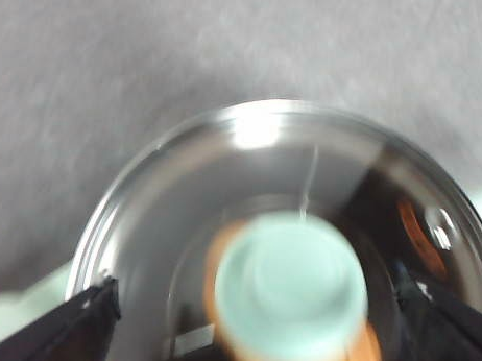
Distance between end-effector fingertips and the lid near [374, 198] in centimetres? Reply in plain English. The gap from the gripper tips to the lid near [374, 198] is around 9.1 cm.
